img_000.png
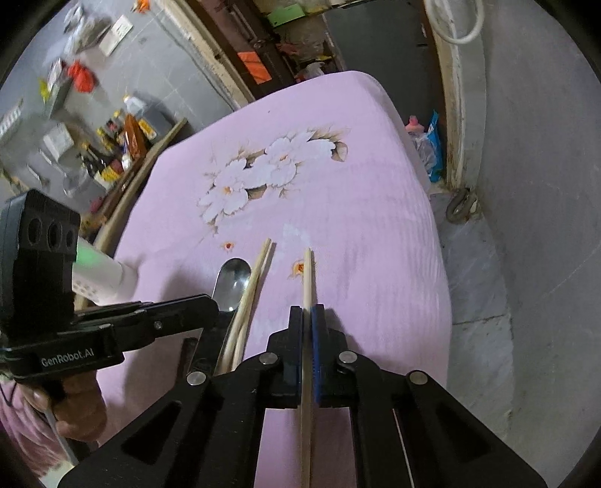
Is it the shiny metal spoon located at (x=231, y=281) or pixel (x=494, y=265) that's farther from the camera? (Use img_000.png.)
pixel (x=494, y=265)
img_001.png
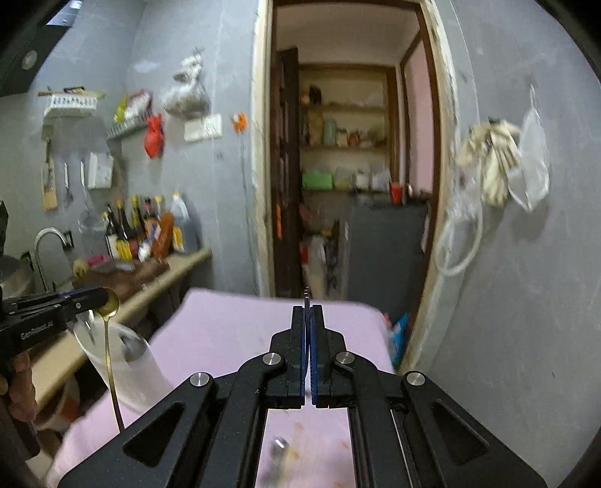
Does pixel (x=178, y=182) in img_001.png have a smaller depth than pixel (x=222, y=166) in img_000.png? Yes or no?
no
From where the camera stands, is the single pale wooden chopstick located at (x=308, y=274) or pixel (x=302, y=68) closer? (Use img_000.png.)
single pale wooden chopstick located at (x=308, y=274)
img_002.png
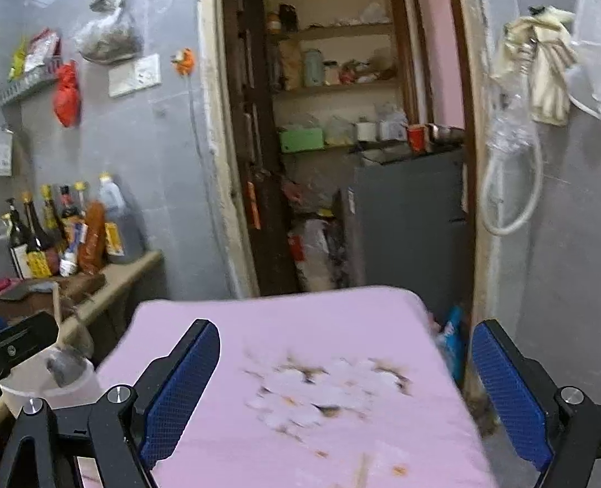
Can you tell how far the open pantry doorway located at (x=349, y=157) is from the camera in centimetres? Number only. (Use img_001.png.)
197
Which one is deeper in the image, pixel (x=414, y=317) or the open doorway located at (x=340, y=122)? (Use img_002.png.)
open doorway located at (x=340, y=122)
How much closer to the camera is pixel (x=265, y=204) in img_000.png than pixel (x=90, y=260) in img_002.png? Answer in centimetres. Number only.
60
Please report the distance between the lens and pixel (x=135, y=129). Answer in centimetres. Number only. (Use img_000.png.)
59
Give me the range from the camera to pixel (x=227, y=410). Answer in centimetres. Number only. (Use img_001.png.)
5
